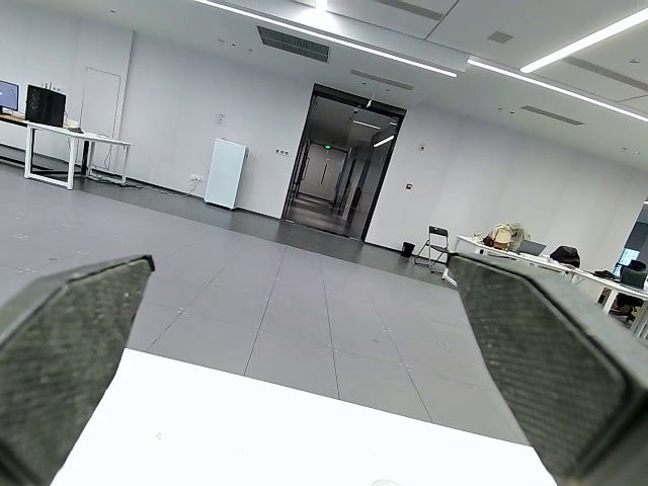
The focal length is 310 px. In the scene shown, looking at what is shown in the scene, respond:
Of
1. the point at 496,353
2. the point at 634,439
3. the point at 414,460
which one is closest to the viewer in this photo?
the point at 634,439

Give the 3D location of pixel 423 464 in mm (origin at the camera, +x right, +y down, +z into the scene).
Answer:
(119, 235, 339)

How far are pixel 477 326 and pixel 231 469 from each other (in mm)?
287

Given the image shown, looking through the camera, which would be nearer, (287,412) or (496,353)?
(496,353)

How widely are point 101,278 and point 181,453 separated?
277mm

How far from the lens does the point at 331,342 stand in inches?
70.72

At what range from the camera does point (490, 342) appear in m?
0.08

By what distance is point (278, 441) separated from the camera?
316 millimetres

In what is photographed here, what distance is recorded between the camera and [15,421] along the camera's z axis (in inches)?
2.16

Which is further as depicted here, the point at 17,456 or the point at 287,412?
the point at 287,412

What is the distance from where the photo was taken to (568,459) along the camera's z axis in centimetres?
5.6

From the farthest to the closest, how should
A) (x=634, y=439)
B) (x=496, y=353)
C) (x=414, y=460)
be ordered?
(x=414, y=460), (x=496, y=353), (x=634, y=439)

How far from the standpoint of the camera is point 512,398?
0.07 meters

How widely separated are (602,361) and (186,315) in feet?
6.02

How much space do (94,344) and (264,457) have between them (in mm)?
287

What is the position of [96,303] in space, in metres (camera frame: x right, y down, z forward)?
(-0.056, 0.013, 0.079)

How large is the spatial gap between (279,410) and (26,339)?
13.35 inches

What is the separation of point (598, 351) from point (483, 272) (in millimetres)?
35

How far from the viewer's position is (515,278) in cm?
7.3

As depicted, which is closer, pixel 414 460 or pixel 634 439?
pixel 634 439

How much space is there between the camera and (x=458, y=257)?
0.325ft

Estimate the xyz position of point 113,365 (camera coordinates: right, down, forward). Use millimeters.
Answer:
(-54, 30, 82)

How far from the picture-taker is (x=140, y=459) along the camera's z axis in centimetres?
26.5
